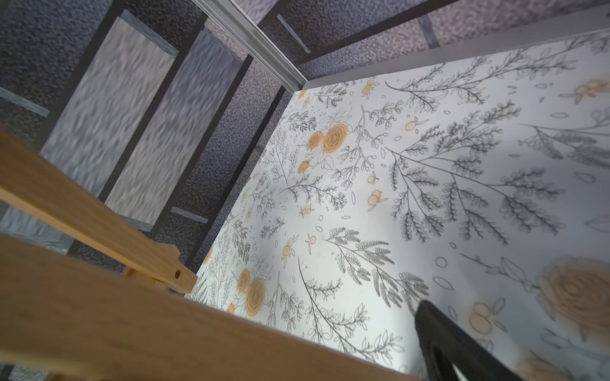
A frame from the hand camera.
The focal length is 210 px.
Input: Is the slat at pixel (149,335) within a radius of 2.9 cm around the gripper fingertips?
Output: No.
